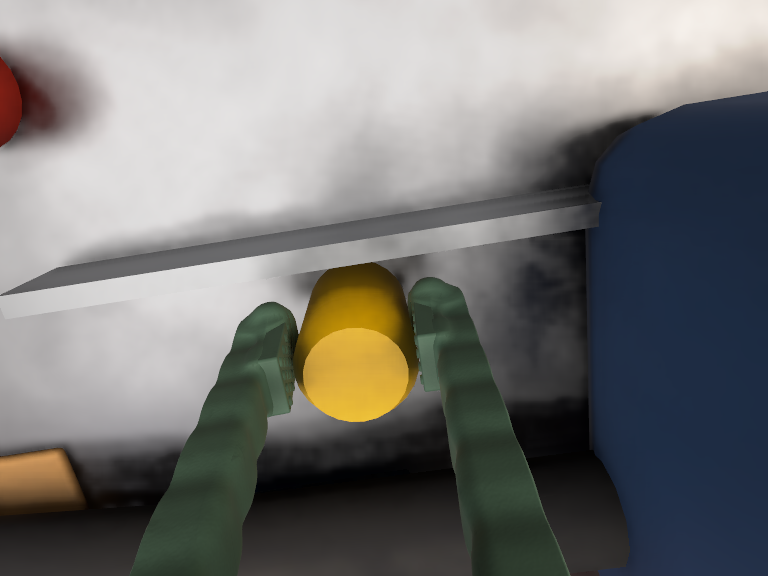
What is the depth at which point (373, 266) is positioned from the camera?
7.71 inches

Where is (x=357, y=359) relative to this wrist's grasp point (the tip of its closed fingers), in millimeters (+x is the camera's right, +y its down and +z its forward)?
(2, 8, -24)

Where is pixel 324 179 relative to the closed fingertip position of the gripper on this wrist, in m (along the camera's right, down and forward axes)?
(-0.012, -0.055, 0.017)

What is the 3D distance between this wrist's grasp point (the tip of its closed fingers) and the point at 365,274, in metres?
0.021

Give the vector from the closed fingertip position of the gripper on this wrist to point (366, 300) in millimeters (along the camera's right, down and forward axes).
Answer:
(5, -9, -16)

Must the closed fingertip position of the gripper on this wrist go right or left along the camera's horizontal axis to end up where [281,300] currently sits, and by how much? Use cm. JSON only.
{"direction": "left", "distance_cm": 3.2}

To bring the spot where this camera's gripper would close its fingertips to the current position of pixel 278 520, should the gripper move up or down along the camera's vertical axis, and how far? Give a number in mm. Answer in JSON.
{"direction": "down", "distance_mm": 77}

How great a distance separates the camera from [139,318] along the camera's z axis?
205 mm

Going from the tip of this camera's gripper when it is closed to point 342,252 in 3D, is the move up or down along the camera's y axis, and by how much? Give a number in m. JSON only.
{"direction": "up", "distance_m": 0.025}

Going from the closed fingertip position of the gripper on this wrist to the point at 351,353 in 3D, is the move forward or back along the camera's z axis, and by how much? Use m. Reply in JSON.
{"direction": "back", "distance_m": 0.025}

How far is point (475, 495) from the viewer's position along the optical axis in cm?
7.9

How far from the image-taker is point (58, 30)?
0.559ft

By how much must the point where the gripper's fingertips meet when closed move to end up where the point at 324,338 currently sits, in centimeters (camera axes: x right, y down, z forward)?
(-0.7, 0.2, -2.7)

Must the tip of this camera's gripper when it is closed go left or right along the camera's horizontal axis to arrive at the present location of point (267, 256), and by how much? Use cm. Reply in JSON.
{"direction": "left", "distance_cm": 2.8}

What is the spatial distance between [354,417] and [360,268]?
5.9 cm

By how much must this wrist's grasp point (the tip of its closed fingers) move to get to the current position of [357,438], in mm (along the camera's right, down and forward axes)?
(-2, 56, 55)

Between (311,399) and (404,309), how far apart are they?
45mm

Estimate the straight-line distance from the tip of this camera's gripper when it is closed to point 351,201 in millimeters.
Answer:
51

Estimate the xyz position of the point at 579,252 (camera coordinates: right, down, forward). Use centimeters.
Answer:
(8.0, -1.5, 20.4)

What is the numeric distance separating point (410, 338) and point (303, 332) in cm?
3.3
